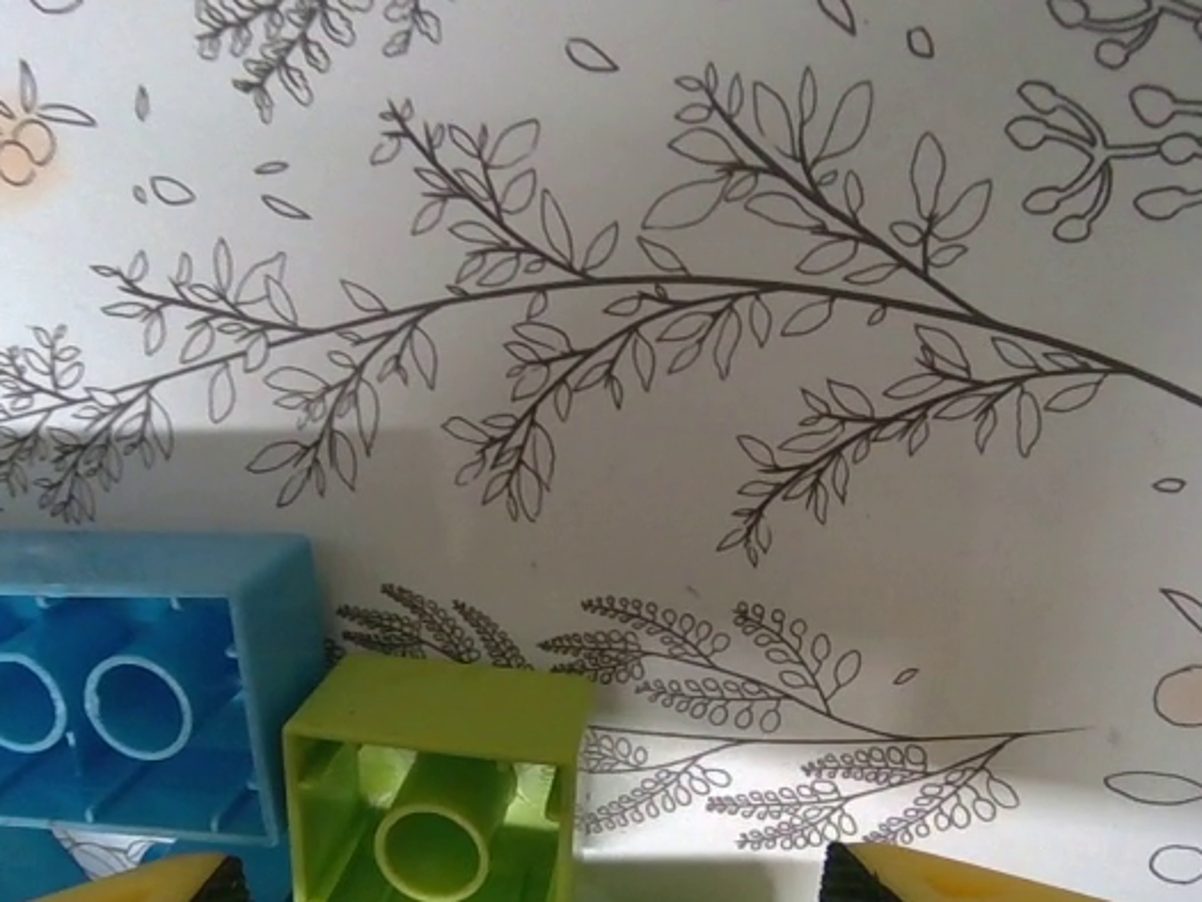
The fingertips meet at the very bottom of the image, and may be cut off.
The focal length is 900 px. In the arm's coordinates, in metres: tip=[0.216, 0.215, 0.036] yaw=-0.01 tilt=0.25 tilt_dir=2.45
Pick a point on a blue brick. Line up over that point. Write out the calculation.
Blue brick: at (62, 676)
Going straight down, the gripper lands at: (550, 836)
Offset right in the image ≈ -0.055 m
Offset up in the image ≈ 0.018 m
Image right, in the arm's axes = (cos(yaw), sin(yaw)) = (cos(-0.01), sin(-0.01)) = (1.000, -0.010)
Image up, in the arm's axes = (-sin(yaw), cos(yaw)) = (0.010, 1.000)
Move = offset right × image right + offset up × image up = -0.055 × (1.000, -0.010) + 0.018 × (0.010, 1.000) = (-0.055, 0.019) m
Goal = tip + move = (0.216, 0.215) + (-0.055, 0.019) = (0.161, 0.234) m
Distance to move = √((-0.055)² + 0.019²) = 0.058 m
Lined up to begin with (within 0.02 m)? 0.058 ≥ 0.02, so no
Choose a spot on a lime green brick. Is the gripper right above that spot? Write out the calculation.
Lime green brick: at (433, 768)
Going straight down, the gripper lands at: (550, 836)
Offset right in the image ≈ -0.013 m
Offset up in the image ≈ 0.008 m
Image right, in the arm's axes = (cos(yaw), sin(yaw)) = (cos(-0.01), sin(-0.01)) = (1.000, -0.010)
Image up, in the arm's axes = (-sin(yaw), cos(yaw)) = (0.010, 1.000)
Move = offset right × image right + offset up × image up = -0.013 × (1.000, -0.010) + 0.008 × (0.010, 1.000) = (-0.013, 0.008) m
Goal = tip + move = (0.216, 0.215) + (-0.013, 0.008) = (0.203, 0.223) m
Distance to move = √((-0.013)² + 0.008²) = 0.015 m
Lined up (within 0.02 m)? 0.015 < 0.02, so yes
